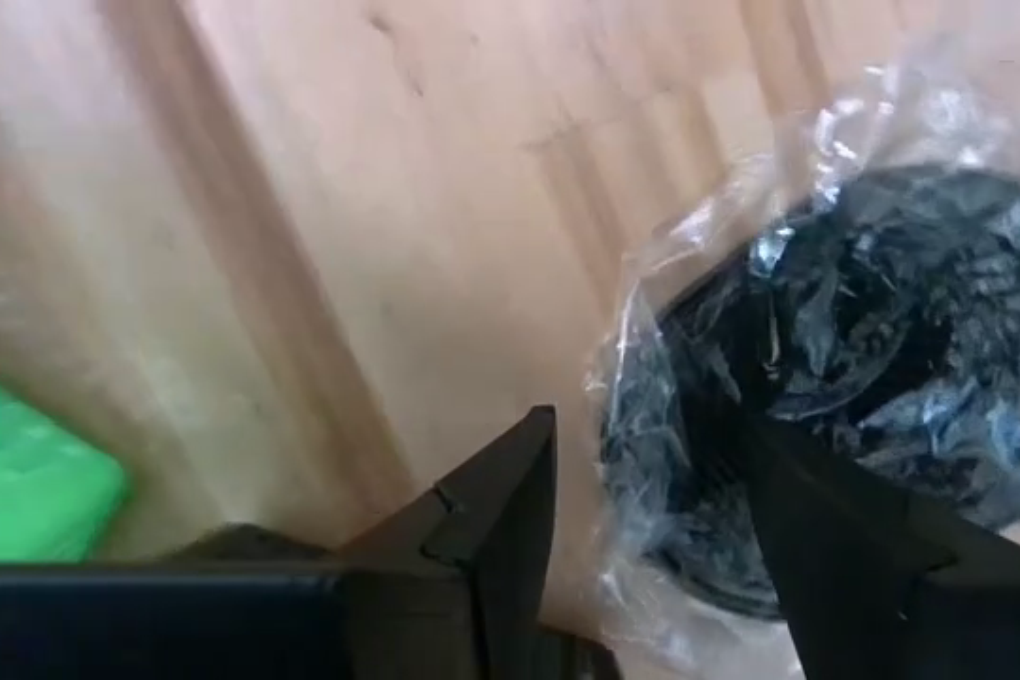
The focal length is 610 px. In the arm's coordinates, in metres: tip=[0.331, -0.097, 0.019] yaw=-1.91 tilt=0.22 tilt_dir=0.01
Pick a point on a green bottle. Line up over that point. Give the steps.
Green bottle: at (55, 482)
Where the gripper would land: (651, 437)
Error right in the picture ≈ -0.128 m
Error up in the picture ≈ -0.012 m
Picture right, in the arm's axes = (cos(yaw), sin(yaw)) = (cos(-1.91), sin(-1.91)) = (-0.333, -0.943)
Picture up, in the arm's axes = (-sin(yaw), cos(yaw)) = (0.943, -0.333)
Move = error right × picture right + error up × picture up = -0.128 × (-0.333, -0.943) + (-0.012) × (0.943, -0.333) = (0.031, 0.125) m
Goal = tip + move = (0.331, -0.097) + (0.031, 0.125) = (0.362, 0.028) m
Length of the move = √(0.031² + 0.125²) = 0.129 m
Lined up already (within 0.02 m)? 0.129 ≥ 0.02, so no
